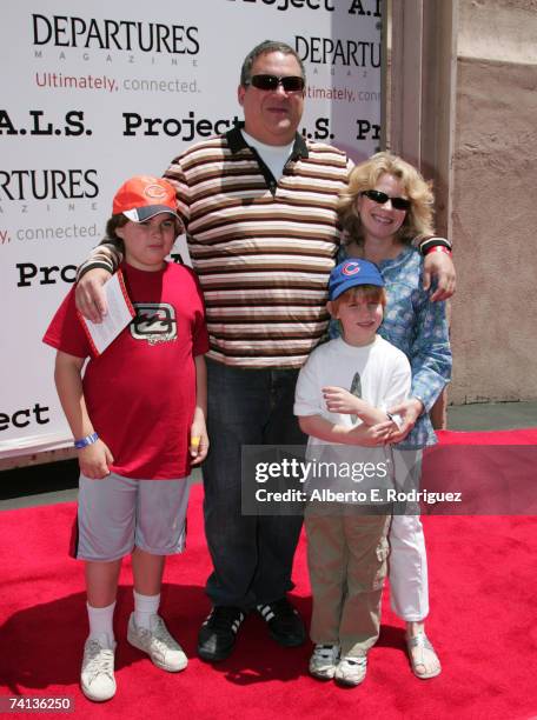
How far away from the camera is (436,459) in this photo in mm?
4980

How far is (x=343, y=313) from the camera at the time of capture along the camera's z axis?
101 inches

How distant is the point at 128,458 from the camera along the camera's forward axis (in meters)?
2.63

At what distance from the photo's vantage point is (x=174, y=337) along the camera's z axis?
2.63m

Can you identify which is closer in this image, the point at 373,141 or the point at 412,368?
the point at 412,368

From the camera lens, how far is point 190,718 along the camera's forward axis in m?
2.55

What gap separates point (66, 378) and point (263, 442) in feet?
2.62

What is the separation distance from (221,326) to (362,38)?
3.09 meters

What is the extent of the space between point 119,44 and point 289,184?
207 cm

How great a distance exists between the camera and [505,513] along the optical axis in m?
4.24

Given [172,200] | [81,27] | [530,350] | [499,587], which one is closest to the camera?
[172,200]

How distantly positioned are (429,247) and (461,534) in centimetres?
182

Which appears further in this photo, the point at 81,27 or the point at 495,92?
the point at 495,92

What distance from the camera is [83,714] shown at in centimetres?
256

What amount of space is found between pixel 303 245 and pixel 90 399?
0.90 m

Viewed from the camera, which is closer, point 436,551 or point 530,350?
point 436,551

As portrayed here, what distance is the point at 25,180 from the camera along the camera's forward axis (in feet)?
13.7

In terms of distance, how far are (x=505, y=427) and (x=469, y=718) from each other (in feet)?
11.9

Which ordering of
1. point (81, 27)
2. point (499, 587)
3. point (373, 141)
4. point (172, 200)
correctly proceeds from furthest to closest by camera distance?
point (373, 141) → point (81, 27) → point (499, 587) → point (172, 200)

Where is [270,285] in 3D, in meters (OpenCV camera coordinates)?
(0.01, -0.26, 2.72)

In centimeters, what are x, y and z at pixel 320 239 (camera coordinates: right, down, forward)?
(19, -43, 279)

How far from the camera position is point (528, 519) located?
164 inches

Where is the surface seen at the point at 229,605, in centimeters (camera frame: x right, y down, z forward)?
(-15, 96, 307)
